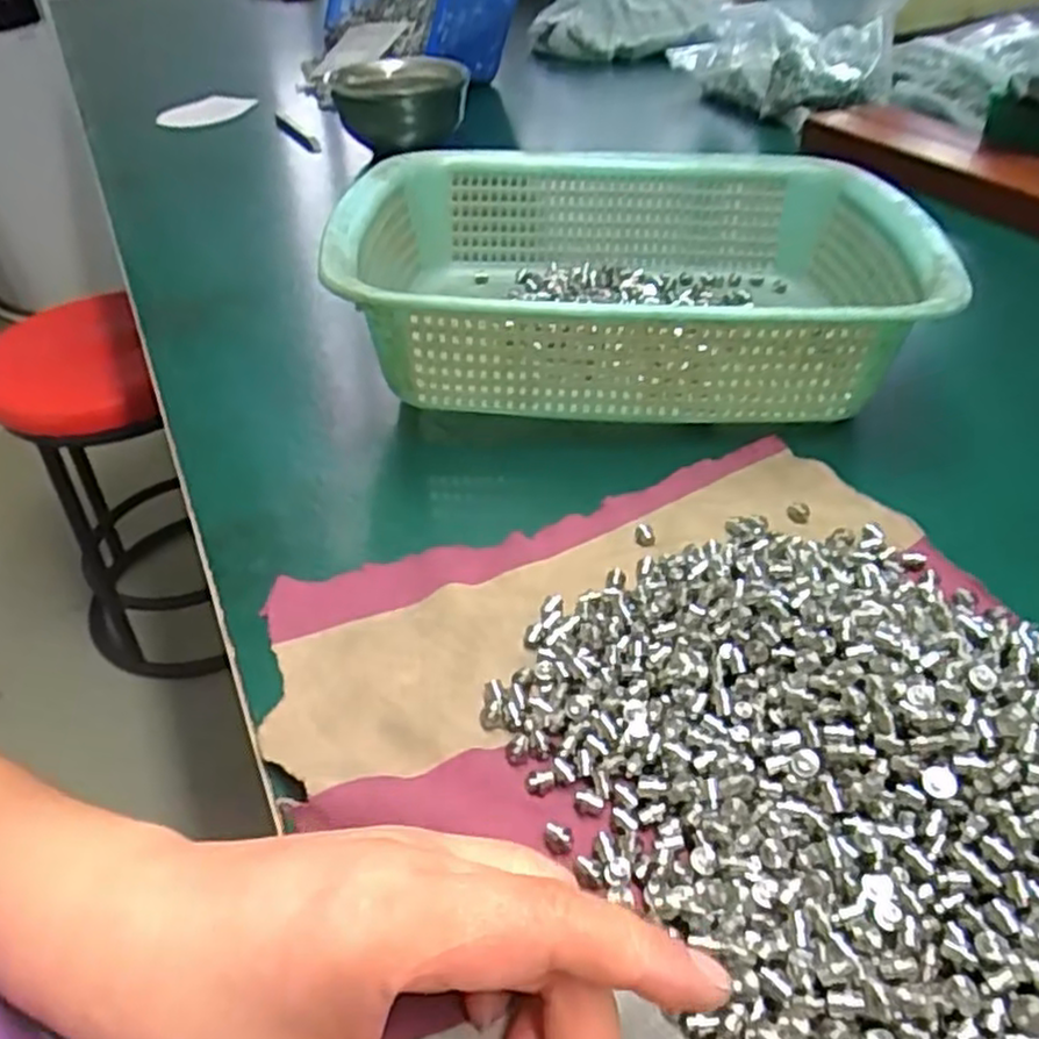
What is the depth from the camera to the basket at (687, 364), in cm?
44.1
